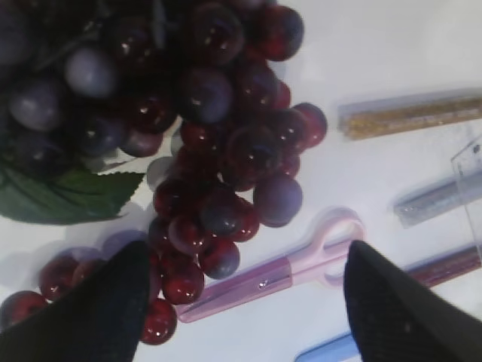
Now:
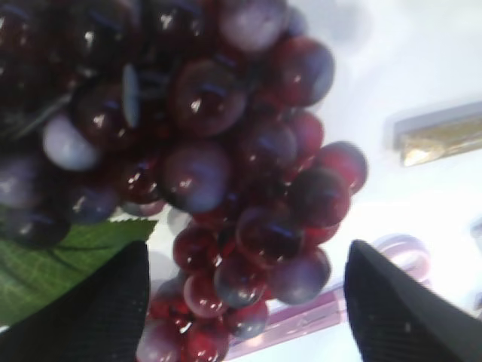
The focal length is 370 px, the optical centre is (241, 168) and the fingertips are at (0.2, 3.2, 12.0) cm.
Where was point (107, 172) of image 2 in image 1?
[119, 104]
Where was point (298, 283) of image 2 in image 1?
[280, 200]
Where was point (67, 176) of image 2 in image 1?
[82, 106]
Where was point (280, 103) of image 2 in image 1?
[262, 58]
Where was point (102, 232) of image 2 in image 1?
[92, 183]
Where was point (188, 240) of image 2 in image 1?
[167, 191]
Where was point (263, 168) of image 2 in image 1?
[255, 101]
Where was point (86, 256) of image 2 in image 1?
[81, 198]
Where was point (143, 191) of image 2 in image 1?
[150, 122]
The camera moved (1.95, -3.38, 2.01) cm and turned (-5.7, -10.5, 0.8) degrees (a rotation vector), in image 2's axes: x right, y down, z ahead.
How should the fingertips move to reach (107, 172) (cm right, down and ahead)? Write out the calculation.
Match in image 1: (119, 104)
Lens distortion: small
With the camera's turn undone = (119, 104) rotated by (5.7, 10.5, -0.8) degrees = (188, 70)
Parallax in y = 70 - 172 = -102 px
Pixels from centre = 70 - 168 = -98 px
Depth = (focal length × move down - pixels from centre × move ahead) / parallax = (370 × (-3.38) - (-98) × 2.01) / (-102) = (-1250.6 - (-196.98)) / (-102) = -1053.62 / (-102) = 10.3 cm
Right of the camera = (x - centre x) × depth / focal length = (107 - 241) × 10.3 / 370 = -3.7 cm
Down from the camera = (y - centre y) × depth / focal length = (172 - 168) × 10.3 / 370 = 0.1 cm
Offset = (right, down, depth) - fingertips = (-3.7, 0.1, 10.3) - (0.2, 3.2, 12.0) = (-3.9, -3.1, -1.7) cm
Would closing now pinch that exact spot? no
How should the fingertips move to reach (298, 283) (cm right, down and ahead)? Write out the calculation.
Match in image 1: (280, 200)
Lens distortion: small
With the camera's turn undone = (280, 200) rotated by (5.7, 10.5, -0.8) degrees = (351, 162)
Parallax in y = 162 - 283 = -121 px
Pixels from centre = 162 - 168 = -6 px
Depth = (focal length × move down - pixels from centre × move ahead) / parallax = (370 × (-3.38) - (-6) × 2.01) / (-121) = (-1250.6 - (-12.06)) / (-121) = -1238.54 / (-121) = 10.2 cm
Right of the camera = (x - centre x) × depth / focal length = (298 - 241) × 10.2 / 370 = 1.6 cm
Down from the camera = (y - centre y) × depth / focal length = (283 - 168) × 10.2 / 370 = 3.2 cm
Offset = (right, down, depth) - fingertips = (1.6, 3.2, 10.2) - (0.2, 3.2, 12.0) = (1.4, 0.0, -1.8) cm
Would closing now pinch that exact spot? yes
